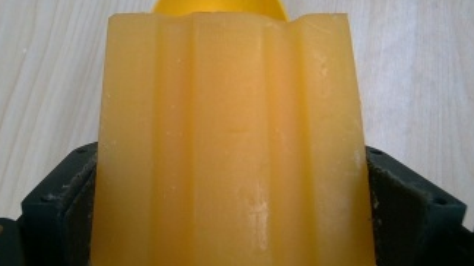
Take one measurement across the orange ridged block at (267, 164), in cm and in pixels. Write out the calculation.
True span ≈ 6.7 cm
Edge pixels: (98, 164), (365, 164)
Apparent span = 365 - 98 = 267 px
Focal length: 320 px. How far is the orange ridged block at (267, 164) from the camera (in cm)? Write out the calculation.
Depth = focal length · true span / apparent span = 320 · 6.7 / 267 = 8.0 cm
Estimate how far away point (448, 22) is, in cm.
19.9
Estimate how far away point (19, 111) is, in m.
0.224
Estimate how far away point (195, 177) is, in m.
0.077
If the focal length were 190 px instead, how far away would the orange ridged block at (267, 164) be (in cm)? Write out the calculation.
Depth = focal length · true span / apparent span = 190 · 6.7 / 267 = 4.8 cm
